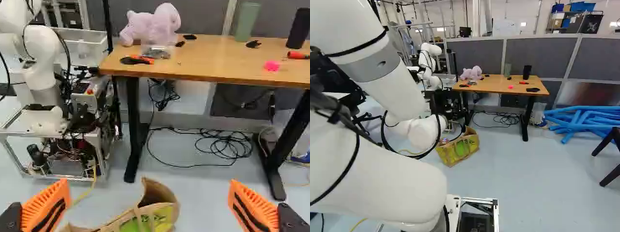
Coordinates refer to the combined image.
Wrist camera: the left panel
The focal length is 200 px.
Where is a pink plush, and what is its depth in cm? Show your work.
Location: (152, 22)
Endpoints: (127, 24), (180, 24)
Size in the image = 180 - 127 = 53 px
True size ≈ 26.4 cm
Distance from the camera = focal length · true size / size in the image = 200 · 26.4 / 53 = 99.6 cm
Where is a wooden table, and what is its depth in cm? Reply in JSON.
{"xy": [208, 59], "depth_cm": 87.4}
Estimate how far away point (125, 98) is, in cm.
149.7
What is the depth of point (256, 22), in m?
1.201
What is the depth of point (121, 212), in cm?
108.5
